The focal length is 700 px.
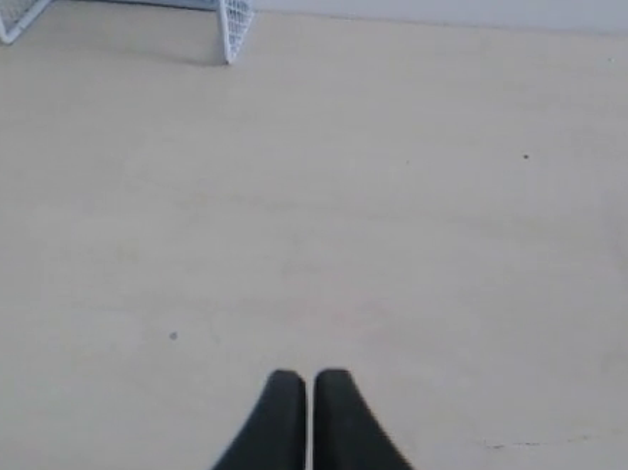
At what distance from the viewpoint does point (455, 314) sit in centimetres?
39.2

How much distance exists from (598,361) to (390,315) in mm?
111

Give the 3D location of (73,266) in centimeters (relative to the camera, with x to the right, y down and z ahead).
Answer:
(-14.5, 1.9, 42.4)

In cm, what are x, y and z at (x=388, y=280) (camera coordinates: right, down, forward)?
(4.4, 2.7, 41.0)

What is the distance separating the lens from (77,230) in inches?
17.49

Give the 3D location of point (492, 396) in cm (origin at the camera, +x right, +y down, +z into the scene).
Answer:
(9.0, 8.2, 35.6)

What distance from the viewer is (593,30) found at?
1.920 ft

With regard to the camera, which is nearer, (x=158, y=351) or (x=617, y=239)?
(x=158, y=351)

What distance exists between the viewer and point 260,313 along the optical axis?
1.300 feet

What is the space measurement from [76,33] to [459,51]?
327 millimetres

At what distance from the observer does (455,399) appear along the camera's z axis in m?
0.36

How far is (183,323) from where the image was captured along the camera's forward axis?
393 mm

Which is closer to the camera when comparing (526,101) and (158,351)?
(158,351)

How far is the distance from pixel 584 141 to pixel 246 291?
0.27 metres

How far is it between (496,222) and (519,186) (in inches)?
1.52

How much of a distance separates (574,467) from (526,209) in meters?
0.17

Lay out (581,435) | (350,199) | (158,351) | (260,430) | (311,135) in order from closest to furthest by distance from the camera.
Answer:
1. (260,430)
2. (581,435)
3. (158,351)
4. (350,199)
5. (311,135)

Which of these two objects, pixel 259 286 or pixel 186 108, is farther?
pixel 186 108

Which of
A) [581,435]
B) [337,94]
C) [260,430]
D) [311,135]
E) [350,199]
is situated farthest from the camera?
[337,94]

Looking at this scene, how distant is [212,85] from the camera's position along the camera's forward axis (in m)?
0.55

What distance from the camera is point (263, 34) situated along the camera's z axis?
1.976 ft

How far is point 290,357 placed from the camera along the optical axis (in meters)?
0.38

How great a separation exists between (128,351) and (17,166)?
186 millimetres
